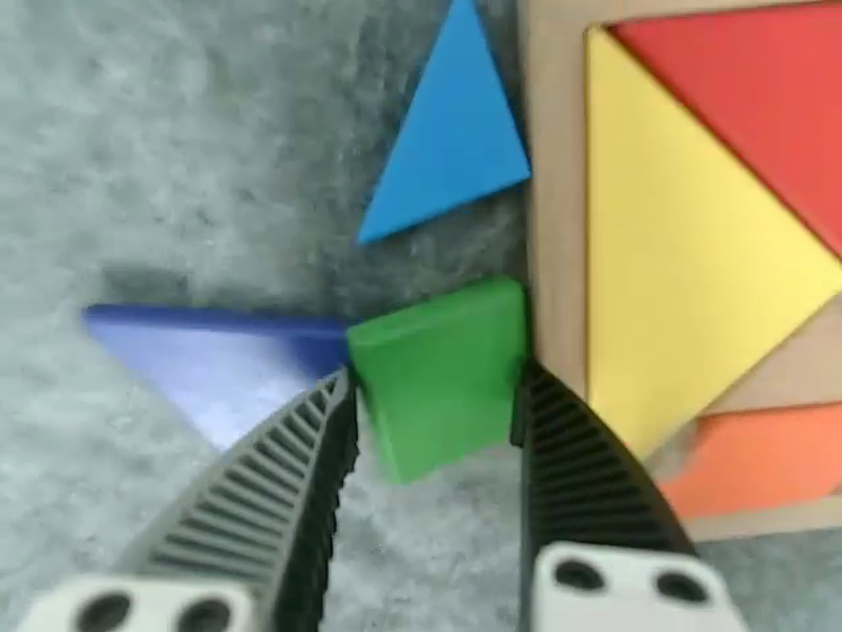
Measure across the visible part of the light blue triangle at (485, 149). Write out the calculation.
True size ≈ 2.3 cm
Edge pixels: (406, 117), (529, 168)
Apparent size = √((529 - 406)² + (168 - 117)²) = 133 px
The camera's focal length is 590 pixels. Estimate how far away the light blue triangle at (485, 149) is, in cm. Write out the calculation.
Depth = focal length × true size / apparent size = 590 × 2.3 / 133 = 10.2 cm
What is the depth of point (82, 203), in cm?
11.4
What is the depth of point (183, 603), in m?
0.07
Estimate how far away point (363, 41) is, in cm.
10.5
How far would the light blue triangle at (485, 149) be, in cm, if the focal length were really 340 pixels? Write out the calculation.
Depth = focal length × true size / apparent size = 340 × 2.3 / 133 = 5.9 cm
